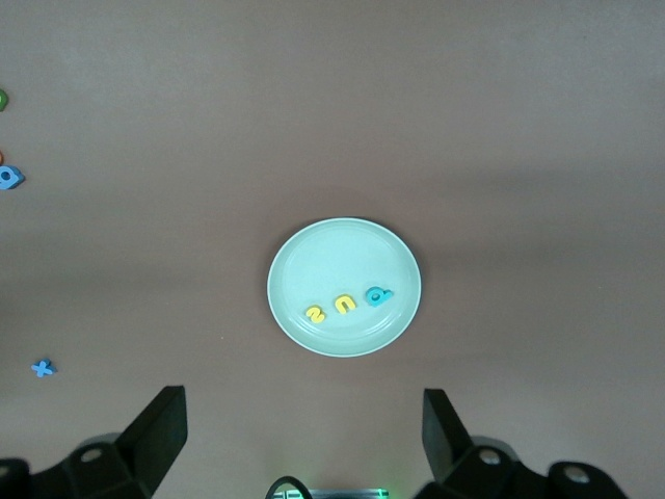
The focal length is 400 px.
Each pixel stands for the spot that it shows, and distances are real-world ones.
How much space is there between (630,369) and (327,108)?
56.7cm

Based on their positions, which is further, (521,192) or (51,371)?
(51,371)

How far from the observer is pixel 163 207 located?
508 mm

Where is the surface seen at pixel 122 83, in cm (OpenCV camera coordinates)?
(-24.5, -19.3, 45.9)

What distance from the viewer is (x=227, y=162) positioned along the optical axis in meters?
0.489

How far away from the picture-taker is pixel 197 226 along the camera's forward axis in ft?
1.695

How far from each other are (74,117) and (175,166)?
0.416 feet

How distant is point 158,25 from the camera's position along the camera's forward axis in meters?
0.439

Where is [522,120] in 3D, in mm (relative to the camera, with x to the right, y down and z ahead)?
(220, -154, 470)

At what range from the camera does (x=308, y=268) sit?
53.2 centimetres

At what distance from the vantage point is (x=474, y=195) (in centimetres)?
50.1

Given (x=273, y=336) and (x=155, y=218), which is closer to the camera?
(x=155, y=218)

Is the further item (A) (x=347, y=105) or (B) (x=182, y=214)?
(B) (x=182, y=214)

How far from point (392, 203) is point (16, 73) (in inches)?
18.17

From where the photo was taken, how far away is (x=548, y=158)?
1.590 feet

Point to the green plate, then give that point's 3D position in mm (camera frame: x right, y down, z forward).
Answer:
[312,260], at (-30, 12, 527)

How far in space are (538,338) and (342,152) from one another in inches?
14.94

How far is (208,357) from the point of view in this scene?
58.5 centimetres
